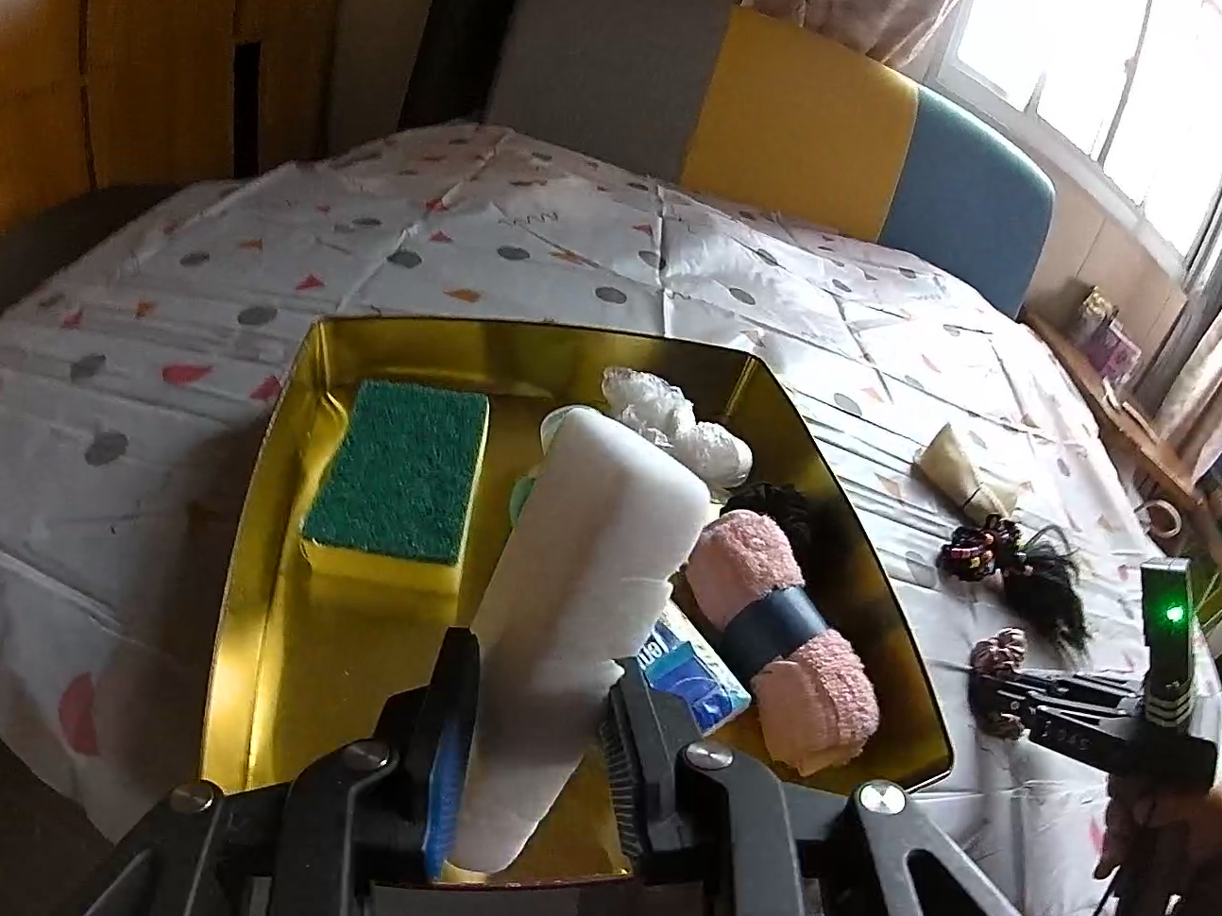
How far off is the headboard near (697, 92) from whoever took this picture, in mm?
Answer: ~792 mm
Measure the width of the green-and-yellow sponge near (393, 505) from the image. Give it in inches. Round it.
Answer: ~3 in
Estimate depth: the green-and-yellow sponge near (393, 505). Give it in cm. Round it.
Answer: ~24 cm
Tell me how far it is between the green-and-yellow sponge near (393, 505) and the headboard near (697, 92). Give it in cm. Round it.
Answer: ~94 cm
